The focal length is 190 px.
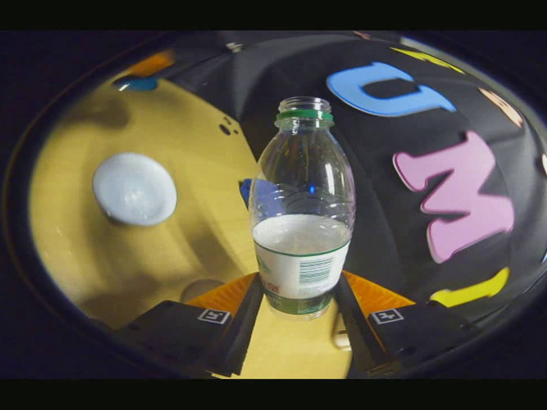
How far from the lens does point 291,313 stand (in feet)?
0.388

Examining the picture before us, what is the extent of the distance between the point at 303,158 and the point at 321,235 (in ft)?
0.149

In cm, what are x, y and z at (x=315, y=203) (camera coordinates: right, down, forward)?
(2.1, -0.1, 9.0)

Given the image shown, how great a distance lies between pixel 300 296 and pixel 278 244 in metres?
0.049

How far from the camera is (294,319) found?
121mm

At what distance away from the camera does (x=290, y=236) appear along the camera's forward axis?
0.094m

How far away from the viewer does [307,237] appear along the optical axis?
93mm

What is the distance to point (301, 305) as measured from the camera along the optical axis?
112 mm

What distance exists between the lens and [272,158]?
9.7 cm

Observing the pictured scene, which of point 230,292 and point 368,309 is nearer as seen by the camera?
point 368,309

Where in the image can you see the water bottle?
(302,228)

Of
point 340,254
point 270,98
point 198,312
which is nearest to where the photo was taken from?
point 198,312

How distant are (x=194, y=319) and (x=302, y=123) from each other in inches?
4.95

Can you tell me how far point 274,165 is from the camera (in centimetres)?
9.5

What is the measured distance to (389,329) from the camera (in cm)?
5.1

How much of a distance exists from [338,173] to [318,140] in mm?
23

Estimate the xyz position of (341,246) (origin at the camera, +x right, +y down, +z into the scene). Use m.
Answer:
(0.038, 0.026, 0.098)

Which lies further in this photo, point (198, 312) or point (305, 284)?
point (305, 284)
